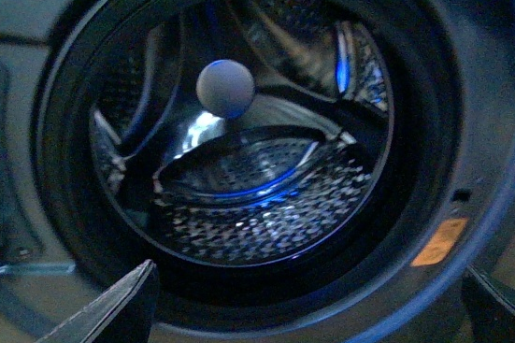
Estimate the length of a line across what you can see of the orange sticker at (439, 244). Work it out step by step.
Real size ≈ 6.3 cm
Edges: (424, 265), (461, 217)
Size in the image = √((461 − 424)² + (265 − 217)²) = 61 px
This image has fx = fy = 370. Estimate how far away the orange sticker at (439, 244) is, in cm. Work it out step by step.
Depth = focal length × real size / size in the image = 370 × 6.3 / 61 = 38.2 cm
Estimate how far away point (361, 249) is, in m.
0.44
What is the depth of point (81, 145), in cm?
28.4
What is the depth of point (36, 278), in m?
0.31
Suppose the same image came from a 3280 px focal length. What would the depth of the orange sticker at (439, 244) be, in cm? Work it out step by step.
Depth = focal length × real size / size in the image = 3280 × 6.3 / 61 = 338.8 cm
